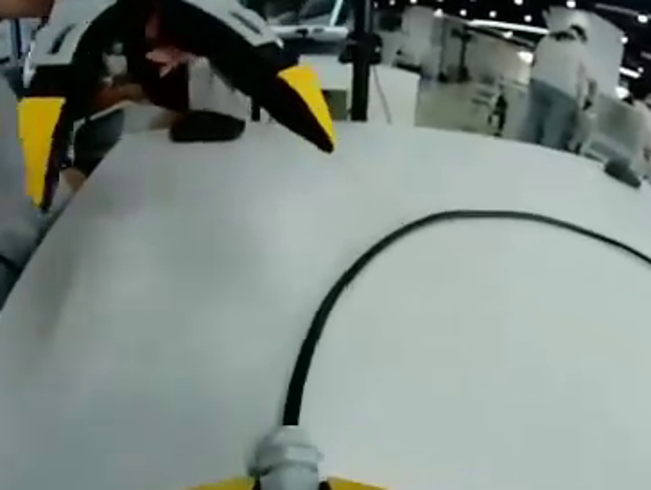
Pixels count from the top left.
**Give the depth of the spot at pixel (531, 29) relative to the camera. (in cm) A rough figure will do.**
411 centimeters.

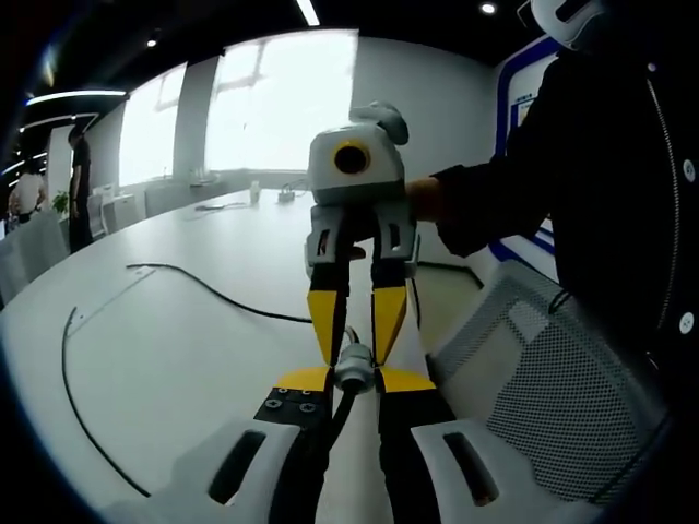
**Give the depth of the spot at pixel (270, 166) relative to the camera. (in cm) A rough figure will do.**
225 centimeters.

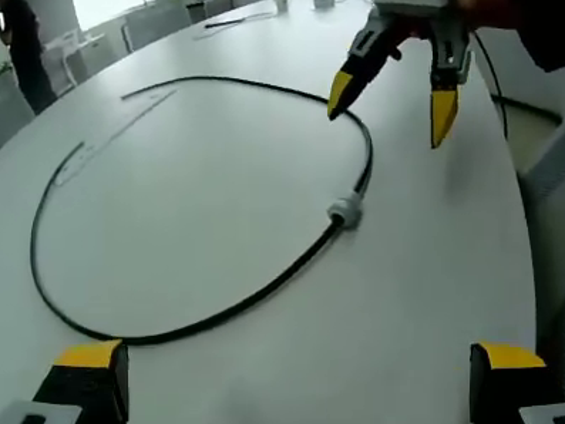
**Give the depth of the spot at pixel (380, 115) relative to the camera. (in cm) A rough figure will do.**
37 centimeters.

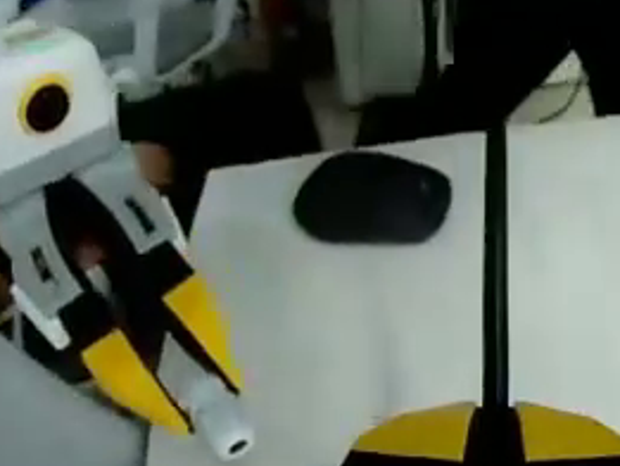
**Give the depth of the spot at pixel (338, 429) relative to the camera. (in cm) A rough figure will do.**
23 centimeters.

